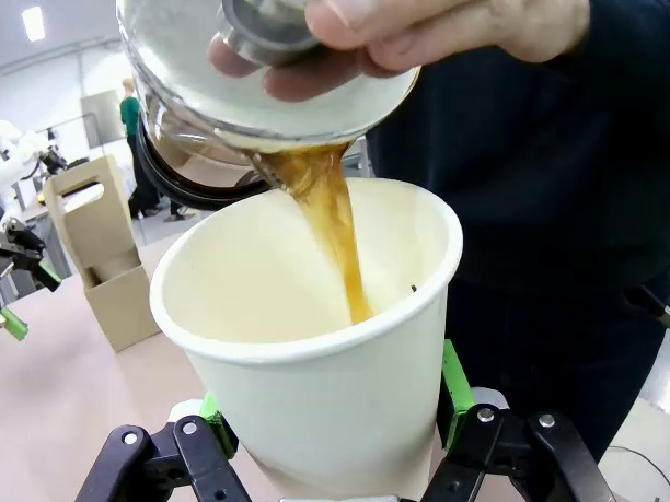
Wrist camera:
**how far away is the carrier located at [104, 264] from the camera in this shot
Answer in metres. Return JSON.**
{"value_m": 0.500}

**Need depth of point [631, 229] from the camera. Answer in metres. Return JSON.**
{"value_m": 0.220}

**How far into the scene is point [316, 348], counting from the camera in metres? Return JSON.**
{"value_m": 0.069}

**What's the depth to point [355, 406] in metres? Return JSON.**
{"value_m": 0.081}

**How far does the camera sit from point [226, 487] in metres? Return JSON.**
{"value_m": 0.075}

